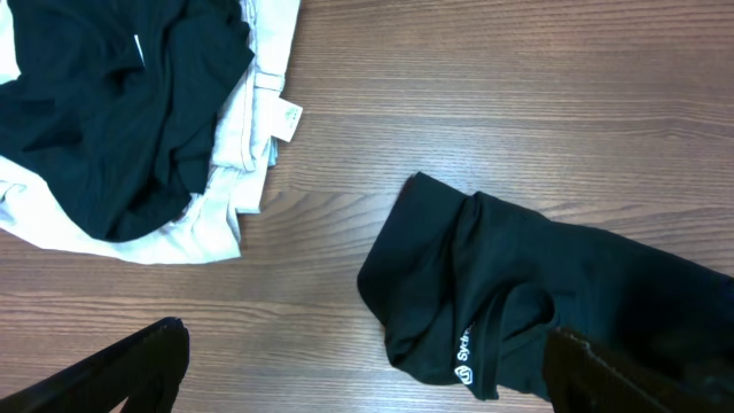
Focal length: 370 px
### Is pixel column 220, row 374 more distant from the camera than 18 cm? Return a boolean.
True

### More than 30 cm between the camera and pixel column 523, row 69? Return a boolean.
True

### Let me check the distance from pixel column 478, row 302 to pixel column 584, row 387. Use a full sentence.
Pixel column 478, row 302 and pixel column 584, row 387 are 28.0 cm apart.

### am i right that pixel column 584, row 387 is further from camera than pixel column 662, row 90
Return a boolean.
False

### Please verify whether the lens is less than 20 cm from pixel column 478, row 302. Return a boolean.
False

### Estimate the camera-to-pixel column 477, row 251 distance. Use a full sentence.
From the lens, pixel column 477, row 251 is about 35.9 cm away.

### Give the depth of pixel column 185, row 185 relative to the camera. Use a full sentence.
From the viewpoint of this photo, pixel column 185, row 185 is 31.9 cm away.

